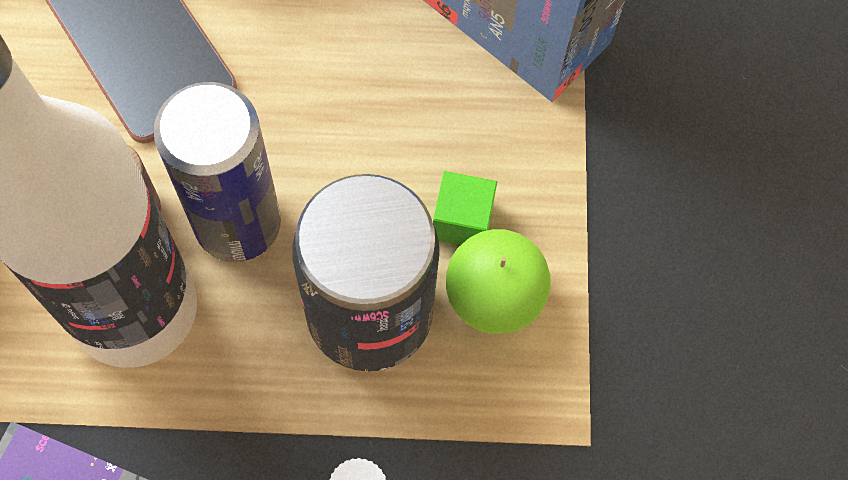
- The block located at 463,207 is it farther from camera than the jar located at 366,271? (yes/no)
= yes
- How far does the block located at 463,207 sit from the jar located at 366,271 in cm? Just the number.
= 13.0
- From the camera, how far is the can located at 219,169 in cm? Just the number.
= 57.7
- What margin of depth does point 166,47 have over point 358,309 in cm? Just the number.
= 17.0
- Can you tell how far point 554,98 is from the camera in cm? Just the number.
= 74.0
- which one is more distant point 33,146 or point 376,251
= point 376,251
